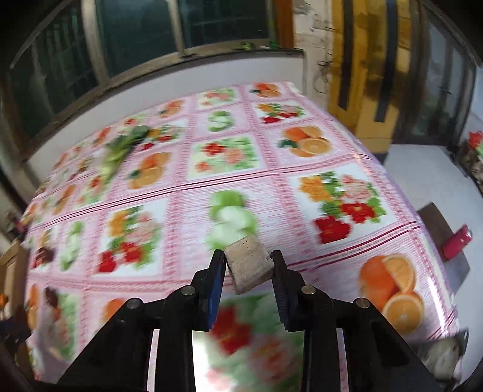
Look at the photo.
A gripper closing on the pale cylindrical chunk at column 247, row 267 needs an opening of about 0.024 metres.
Along the camera's viewing axis, the pale cylindrical chunk at column 247, row 267 is 0.097 metres out.
